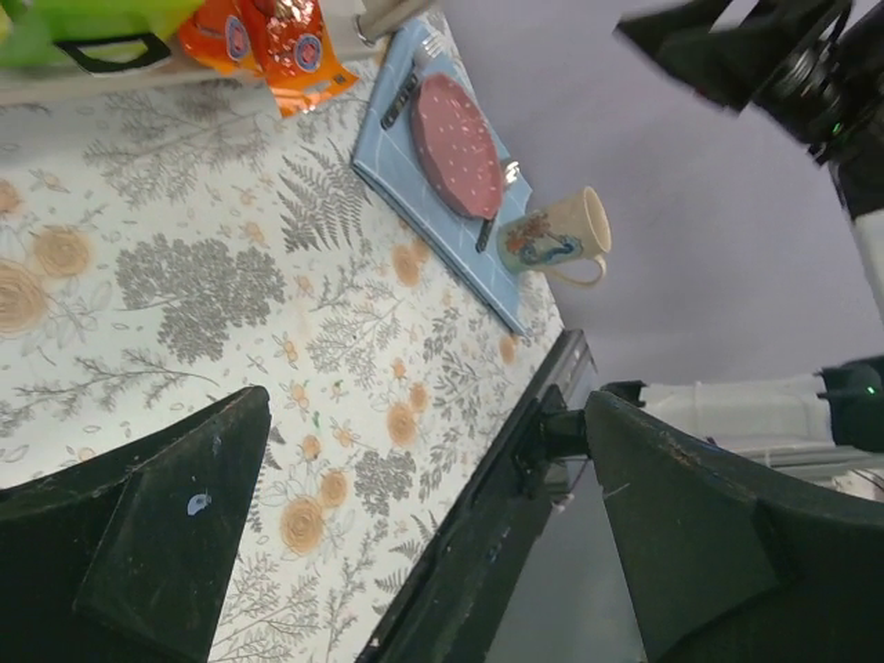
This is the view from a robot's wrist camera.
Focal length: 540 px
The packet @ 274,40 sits 33 cm from the gripper's fingertips.
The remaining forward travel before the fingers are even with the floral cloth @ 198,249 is 21 cm.
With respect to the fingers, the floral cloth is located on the left.
